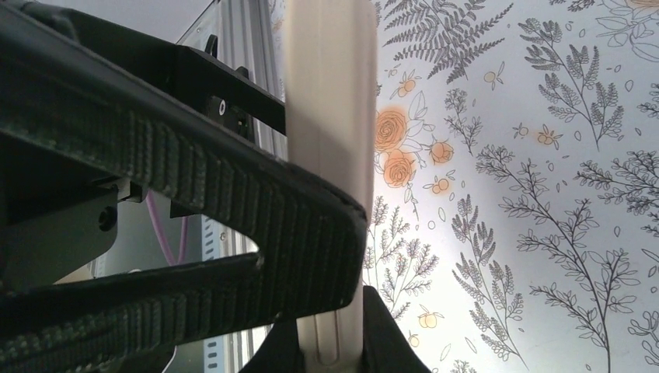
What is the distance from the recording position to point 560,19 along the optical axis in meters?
0.23

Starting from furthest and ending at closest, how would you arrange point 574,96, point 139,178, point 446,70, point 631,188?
point 446,70, point 574,96, point 631,188, point 139,178

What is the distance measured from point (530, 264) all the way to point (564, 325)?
37 millimetres

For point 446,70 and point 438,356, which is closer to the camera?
point 438,356

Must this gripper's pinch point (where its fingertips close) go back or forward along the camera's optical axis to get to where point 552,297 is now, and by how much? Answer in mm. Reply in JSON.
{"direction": "forward", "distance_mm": 101}

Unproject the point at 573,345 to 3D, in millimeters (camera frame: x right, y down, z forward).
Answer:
(136, 88, 186)

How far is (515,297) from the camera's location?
208 millimetres

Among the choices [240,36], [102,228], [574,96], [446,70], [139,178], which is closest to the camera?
[139,178]

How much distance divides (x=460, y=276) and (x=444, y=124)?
117 millimetres

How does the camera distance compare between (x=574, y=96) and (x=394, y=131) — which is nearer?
(x=574, y=96)

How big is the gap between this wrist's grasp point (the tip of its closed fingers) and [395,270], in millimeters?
179

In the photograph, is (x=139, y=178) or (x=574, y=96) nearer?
(x=139, y=178)

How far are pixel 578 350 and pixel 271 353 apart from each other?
0.20 metres

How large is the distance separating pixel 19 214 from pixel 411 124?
10.15 inches

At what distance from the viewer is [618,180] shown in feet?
0.62

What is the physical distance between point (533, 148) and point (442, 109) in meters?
0.08

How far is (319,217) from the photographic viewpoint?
1.91 inches

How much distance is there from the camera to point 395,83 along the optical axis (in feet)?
1.00

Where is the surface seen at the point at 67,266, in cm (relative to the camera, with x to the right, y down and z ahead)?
(-7.3, 2.1, 9.1)

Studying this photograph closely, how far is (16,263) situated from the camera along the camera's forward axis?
7.5 cm

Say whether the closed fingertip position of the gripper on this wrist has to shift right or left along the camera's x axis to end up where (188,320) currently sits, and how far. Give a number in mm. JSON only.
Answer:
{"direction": "left", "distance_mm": 24}

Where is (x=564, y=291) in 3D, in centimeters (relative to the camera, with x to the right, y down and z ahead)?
(13.7, 5.9, 19.3)

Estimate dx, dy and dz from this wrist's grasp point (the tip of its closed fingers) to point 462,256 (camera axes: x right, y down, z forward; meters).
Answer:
(0.091, 0.013, 0.139)

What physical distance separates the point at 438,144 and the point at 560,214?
0.320 feet

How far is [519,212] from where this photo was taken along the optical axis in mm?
217

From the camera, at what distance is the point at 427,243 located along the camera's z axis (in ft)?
0.83

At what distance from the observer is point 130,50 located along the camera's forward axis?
104 millimetres
